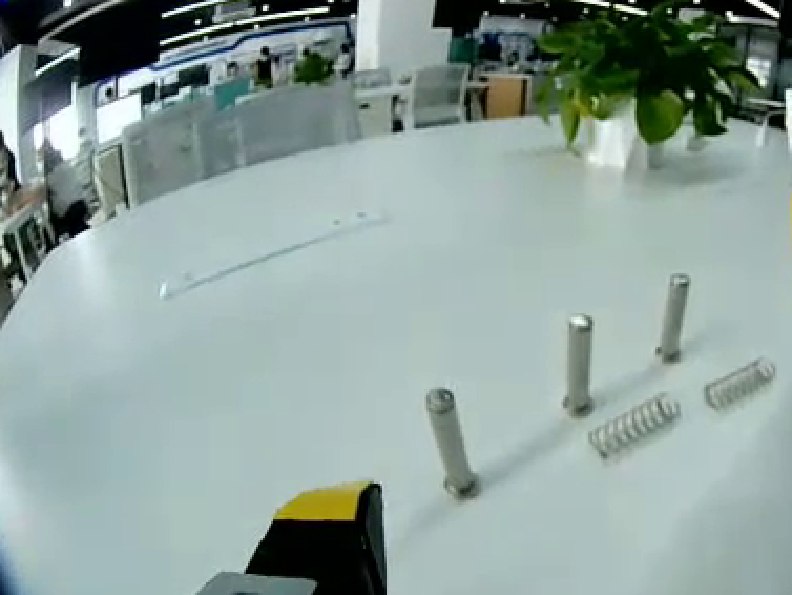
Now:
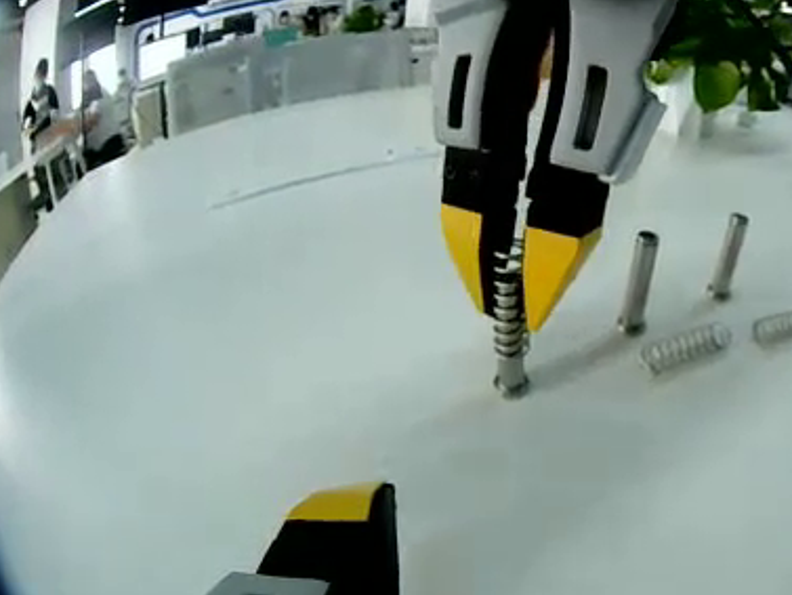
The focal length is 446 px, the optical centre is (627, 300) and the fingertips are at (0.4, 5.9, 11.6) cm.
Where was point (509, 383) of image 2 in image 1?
[458, 484]
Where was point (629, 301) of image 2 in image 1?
[572, 381]
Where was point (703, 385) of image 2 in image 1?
[657, 459]
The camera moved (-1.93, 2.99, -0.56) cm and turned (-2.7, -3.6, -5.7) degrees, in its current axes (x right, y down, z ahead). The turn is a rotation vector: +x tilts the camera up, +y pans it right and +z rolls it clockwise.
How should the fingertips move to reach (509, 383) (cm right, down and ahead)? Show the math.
Same point in image 1: (458, 484)
Lens distortion: too large to triangulate
Depth by eye ~ 19.1 cm
Right of the camera ~ -5.2 cm
Down from the camera ~ 3.7 cm
Offset = (right, down, depth) - fingertips = (-5.2, 3.7, 19.1) - (0.4, 5.9, 11.6) = (-5.6, -2.2, 7.5) cm
Between the fingers? no
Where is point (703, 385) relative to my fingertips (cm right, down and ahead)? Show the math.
Same point in image 1: (657, 459)
Lens distortion: too large to triangulate
Depth by eye ~ 22.4 cm
Right of the camera ~ 3.9 cm
Down from the camera ~ 4.4 cm
Offset = (right, down, depth) - fingertips = (3.9, 4.4, 22.4) - (0.4, 5.9, 11.6) = (3.5, -1.5, 10.8) cm
Between the fingers? no
